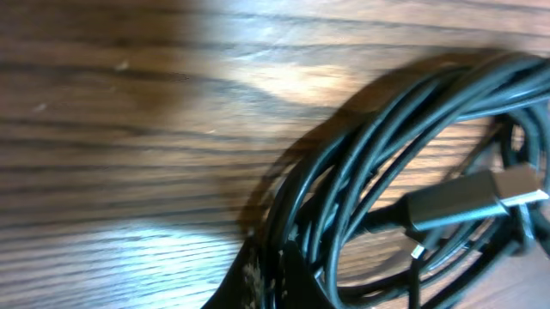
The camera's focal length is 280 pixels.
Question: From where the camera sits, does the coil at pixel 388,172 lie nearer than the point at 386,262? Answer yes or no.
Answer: yes

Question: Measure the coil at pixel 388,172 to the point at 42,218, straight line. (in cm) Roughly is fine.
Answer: 10

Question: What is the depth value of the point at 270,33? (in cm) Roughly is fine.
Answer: 7

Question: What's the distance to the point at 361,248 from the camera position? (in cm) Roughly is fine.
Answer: 13

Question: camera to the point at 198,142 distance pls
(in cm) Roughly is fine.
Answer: 8

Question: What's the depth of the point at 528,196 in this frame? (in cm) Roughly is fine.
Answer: 8

